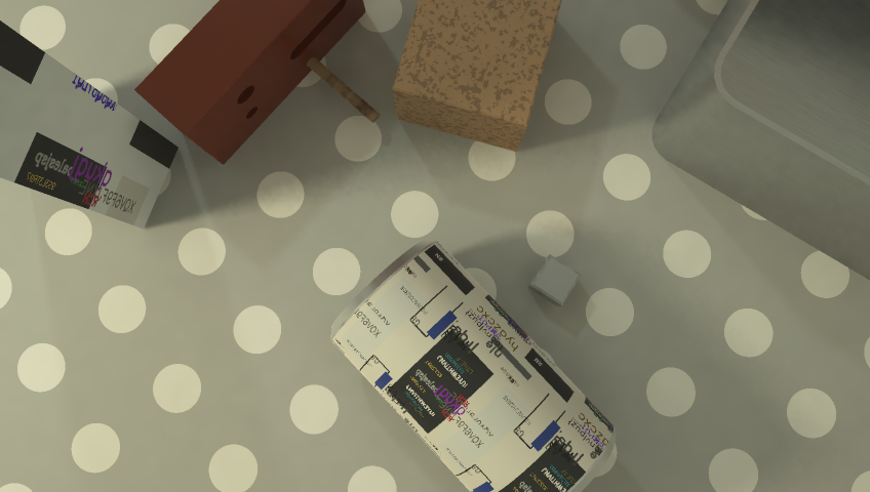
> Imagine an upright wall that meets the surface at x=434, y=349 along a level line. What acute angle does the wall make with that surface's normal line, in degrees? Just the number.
1
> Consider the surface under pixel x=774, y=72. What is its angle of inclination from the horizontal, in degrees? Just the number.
0
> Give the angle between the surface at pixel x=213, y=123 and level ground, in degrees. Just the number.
90
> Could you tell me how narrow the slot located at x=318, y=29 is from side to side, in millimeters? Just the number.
10
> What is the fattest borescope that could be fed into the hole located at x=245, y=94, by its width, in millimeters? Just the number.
11
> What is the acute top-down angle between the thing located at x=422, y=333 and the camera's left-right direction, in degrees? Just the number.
47
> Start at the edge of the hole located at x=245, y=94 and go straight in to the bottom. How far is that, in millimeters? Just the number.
4
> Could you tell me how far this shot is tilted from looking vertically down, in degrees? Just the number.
6
